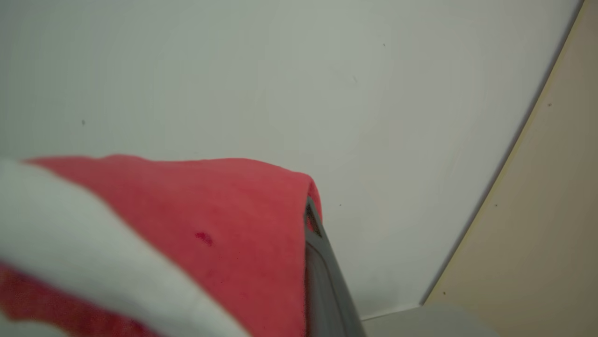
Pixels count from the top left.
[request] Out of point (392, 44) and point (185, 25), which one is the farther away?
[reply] Point (392, 44).
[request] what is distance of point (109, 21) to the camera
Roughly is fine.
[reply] That's 11 inches.
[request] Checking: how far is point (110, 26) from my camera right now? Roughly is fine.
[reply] I'd estimate 11 inches.
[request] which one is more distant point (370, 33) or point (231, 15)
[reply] Point (370, 33) is deeper.
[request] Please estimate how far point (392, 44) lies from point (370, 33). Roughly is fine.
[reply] Somewhere around 2 inches.
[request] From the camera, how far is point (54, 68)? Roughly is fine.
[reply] I'd say 11 inches.
